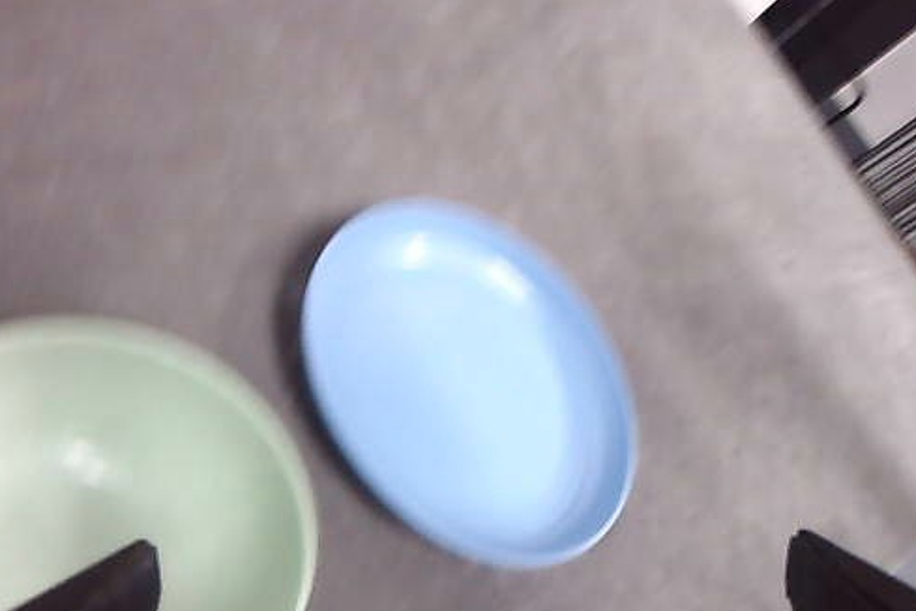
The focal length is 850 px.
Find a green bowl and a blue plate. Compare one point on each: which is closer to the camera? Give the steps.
Green bowl: pixel (36, 447), depth ≈ 29.5 cm
Blue plate: pixel (469, 383), depth ≈ 44.6 cm
Depths: 29.5 < 44.6
Answer: green bowl
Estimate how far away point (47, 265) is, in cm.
34.3
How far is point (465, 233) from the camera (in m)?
0.47
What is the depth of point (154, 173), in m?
0.39
